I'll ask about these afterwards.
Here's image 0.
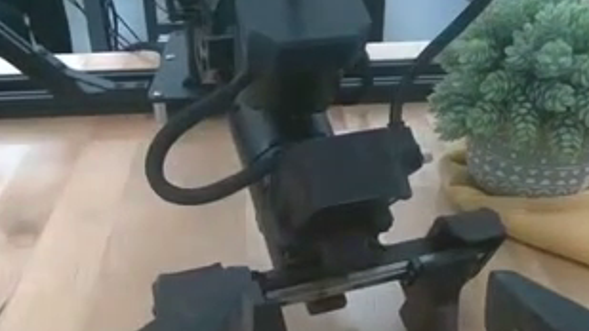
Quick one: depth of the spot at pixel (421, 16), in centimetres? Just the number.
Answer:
376.6
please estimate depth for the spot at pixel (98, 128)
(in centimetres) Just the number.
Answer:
58.3
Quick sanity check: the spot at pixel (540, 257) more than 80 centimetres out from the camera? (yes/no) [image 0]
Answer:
no
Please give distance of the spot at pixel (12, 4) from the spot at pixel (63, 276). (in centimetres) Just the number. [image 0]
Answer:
176.9
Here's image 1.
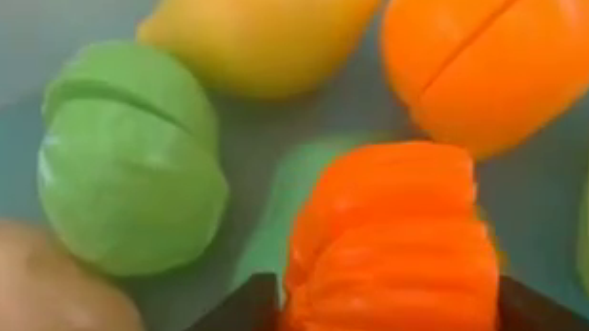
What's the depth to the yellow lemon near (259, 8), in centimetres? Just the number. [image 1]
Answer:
14.9
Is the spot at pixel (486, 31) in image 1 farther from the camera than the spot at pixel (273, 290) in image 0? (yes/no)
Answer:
no
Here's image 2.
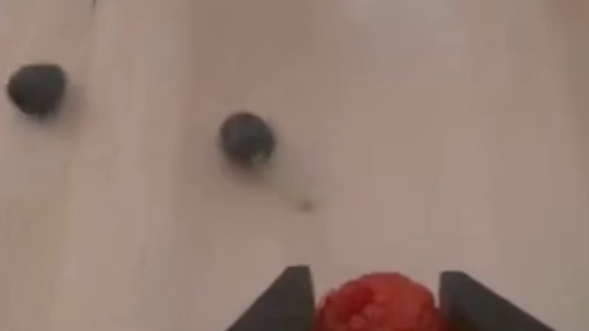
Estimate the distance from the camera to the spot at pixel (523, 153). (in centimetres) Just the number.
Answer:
28.8
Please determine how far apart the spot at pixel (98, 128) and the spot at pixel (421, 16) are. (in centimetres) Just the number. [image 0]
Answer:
343.4
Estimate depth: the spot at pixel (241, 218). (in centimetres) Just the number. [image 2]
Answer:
27.4
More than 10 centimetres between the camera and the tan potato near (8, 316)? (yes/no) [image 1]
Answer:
yes
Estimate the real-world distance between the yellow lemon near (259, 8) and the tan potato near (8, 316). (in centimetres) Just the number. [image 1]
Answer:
8.9
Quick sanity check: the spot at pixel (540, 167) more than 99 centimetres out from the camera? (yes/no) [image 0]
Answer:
no
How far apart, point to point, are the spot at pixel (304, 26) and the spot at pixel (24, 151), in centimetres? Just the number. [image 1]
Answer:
9.1
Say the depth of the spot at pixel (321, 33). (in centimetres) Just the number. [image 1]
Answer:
15.2
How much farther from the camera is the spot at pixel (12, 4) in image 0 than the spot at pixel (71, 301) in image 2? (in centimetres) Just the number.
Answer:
166.6
